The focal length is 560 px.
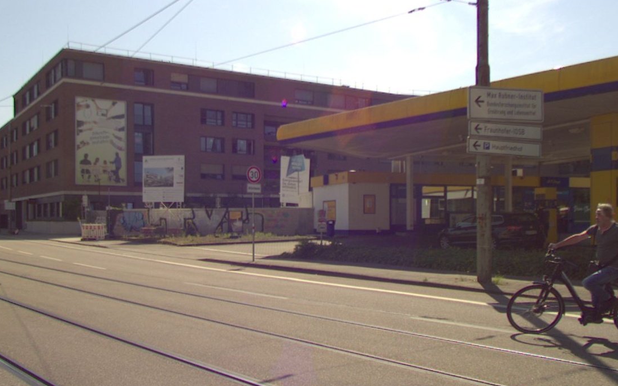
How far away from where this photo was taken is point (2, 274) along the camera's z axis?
15.1m

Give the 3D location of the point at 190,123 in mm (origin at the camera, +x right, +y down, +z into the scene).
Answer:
(-12715, -7160, 59610)

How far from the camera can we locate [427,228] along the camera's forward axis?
33.5m

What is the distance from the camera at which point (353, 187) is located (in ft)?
104

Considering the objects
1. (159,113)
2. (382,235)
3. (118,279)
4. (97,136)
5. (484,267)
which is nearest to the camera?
(118,279)

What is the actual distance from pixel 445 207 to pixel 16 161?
57.1 metres

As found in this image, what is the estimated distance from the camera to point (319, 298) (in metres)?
10.7

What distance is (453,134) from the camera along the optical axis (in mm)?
24407

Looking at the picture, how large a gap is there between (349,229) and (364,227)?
0.88m

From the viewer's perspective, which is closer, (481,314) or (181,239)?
(481,314)

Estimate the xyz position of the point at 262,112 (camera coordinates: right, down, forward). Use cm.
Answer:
(-533, -898, 6469)

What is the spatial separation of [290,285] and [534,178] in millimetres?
27525

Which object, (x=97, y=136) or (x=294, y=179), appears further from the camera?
(x=97, y=136)

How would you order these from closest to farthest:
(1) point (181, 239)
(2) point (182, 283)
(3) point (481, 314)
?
1. (3) point (481, 314)
2. (2) point (182, 283)
3. (1) point (181, 239)

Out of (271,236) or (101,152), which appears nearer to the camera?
(271,236)

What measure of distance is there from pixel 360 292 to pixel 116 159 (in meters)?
47.9

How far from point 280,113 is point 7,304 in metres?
57.5

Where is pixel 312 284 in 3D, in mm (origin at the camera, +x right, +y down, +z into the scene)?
(69, 2151, 13583)

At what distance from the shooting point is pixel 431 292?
40.2ft

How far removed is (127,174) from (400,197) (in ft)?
107

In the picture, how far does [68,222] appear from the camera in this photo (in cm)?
5091

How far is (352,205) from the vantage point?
31705 mm

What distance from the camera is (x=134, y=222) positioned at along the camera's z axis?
38.3m
